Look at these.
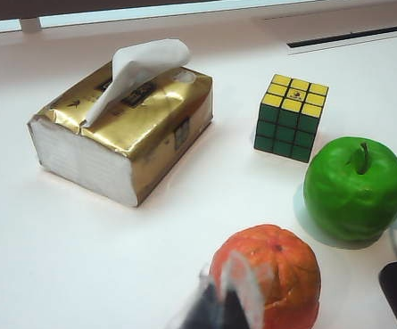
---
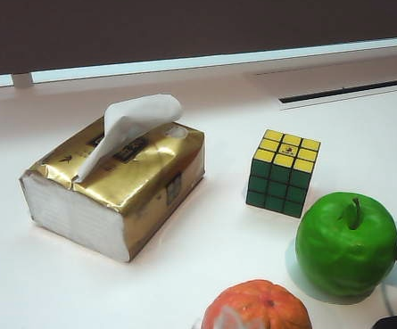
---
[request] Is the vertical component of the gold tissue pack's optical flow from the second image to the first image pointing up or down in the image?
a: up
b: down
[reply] a
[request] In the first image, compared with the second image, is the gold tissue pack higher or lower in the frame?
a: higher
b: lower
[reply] a
